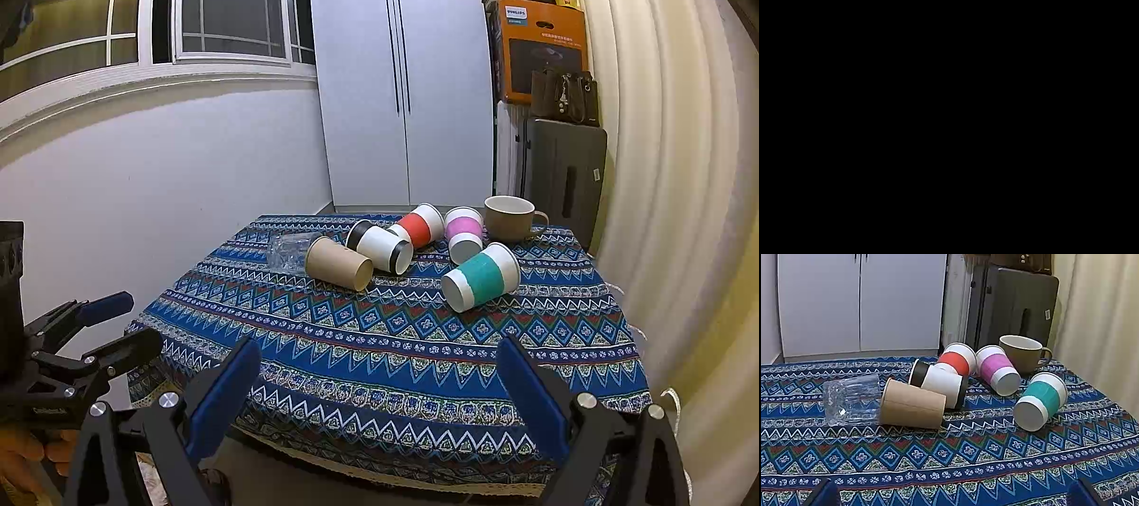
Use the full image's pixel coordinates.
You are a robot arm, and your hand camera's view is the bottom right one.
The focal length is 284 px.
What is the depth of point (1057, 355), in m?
1.362
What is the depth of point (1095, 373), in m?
1.127
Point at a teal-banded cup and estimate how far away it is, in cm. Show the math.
Position in the image: (1040, 400)
Opposite edges: (1024, 390), (1054, 414)
Size in pixels = √((1054 − 1024)² + (414 − 390)²) = 38 px
Actual size ≈ 6.1 cm
Distance = focal length × actual size ÷ size in pixels = 284 × 6.1 ÷ 38 = 45.6 cm
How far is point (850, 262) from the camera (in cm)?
135.3
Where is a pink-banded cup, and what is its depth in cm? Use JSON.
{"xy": [997, 370], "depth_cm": 51.5}
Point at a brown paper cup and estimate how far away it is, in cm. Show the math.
Position in the image: (912, 404)
Opposite edges: (880, 401), (944, 409)
Size in pixels = √((944 − 880)² + (409 − 401)²) = 64 px
Actual size ≈ 8.8 cm
Distance = focal length × actual size ÷ size in pixels = 284 × 8.8 ÷ 64 = 39.1 cm
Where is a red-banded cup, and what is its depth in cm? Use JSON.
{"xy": [956, 359], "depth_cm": 51.6}
